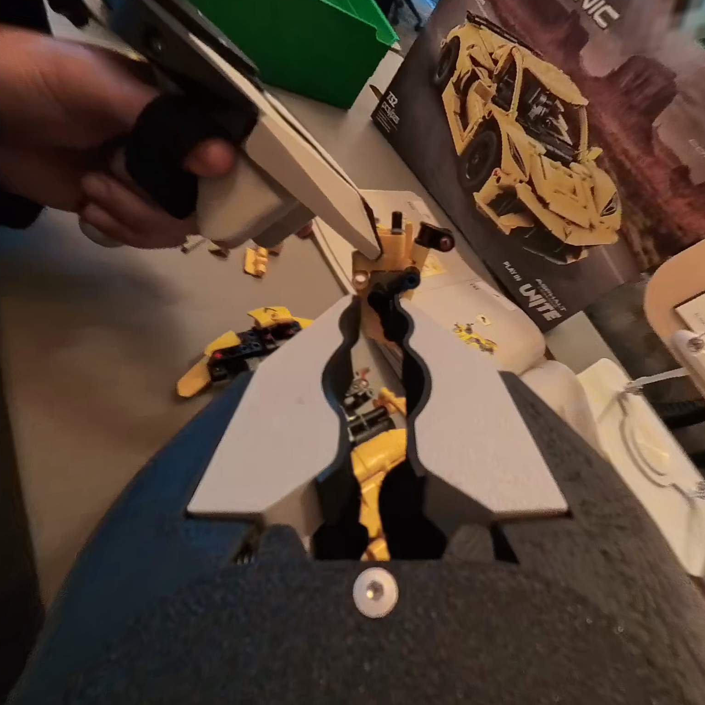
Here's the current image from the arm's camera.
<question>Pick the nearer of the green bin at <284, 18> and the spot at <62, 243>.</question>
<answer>the spot at <62, 243></answer>
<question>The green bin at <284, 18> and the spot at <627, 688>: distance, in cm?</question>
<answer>around 50.4 cm</answer>
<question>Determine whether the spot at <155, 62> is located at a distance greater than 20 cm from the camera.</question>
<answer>no</answer>
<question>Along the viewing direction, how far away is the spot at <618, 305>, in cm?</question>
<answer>around 240.9 cm</answer>
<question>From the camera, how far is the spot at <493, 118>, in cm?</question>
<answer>around 39.9 cm</answer>
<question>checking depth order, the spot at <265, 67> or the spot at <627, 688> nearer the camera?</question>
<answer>the spot at <627, 688></answer>
